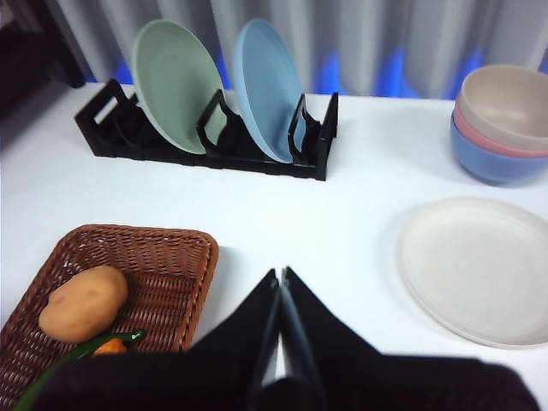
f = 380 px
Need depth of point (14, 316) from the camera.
39.2 centimetres.
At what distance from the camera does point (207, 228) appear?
53.3 centimetres.
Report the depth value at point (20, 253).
52.7 centimetres.
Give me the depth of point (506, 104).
54.6 centimetres.
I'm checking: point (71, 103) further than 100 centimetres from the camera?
No.
